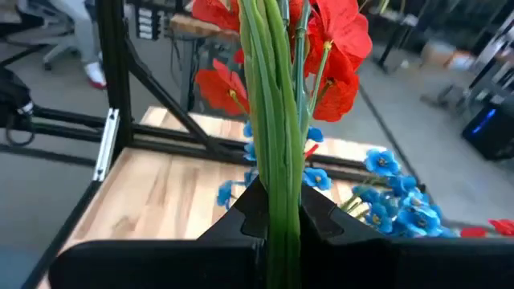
What's the actual width across the blue flower at column 382, row 164? In metres, please. Digits only.
0.032
Tell me: the blue flower at column 382, row 164 or the red flower stem at column 327, row 45, which is nearer the camera?
red flower stem
